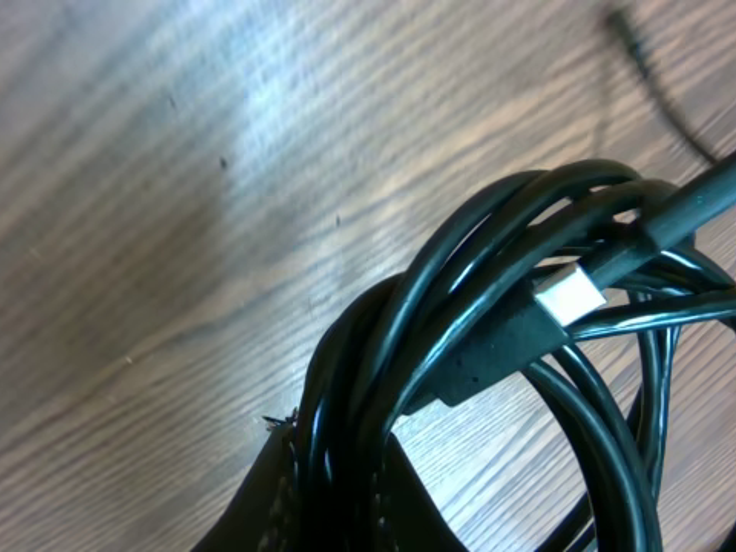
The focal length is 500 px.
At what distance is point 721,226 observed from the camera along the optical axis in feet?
0.991

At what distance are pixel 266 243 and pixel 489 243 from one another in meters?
0.152

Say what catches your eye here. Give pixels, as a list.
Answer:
- cables (591,408)

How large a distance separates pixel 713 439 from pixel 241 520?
0.389m

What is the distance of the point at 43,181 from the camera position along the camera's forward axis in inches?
7.41

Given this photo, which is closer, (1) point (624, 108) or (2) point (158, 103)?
(2) point (158, 103)

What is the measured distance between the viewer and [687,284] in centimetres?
8.9

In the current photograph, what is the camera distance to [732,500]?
1.208 ft

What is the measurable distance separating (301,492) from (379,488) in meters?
0.018

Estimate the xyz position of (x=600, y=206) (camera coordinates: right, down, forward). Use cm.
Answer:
(3.8, -1.1, 8.3)

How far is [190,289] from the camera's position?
21.5cm

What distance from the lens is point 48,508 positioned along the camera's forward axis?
0.218 meters

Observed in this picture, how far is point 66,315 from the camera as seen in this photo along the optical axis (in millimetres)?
202

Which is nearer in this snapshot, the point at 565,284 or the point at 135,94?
the point at 565,284

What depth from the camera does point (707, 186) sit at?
0.244 feet

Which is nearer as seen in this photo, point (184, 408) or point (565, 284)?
point (565, 284)

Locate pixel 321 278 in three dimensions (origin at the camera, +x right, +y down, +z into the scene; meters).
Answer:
(-0.022, 0.001, 0.233)

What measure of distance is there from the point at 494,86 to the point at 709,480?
0.315 metres
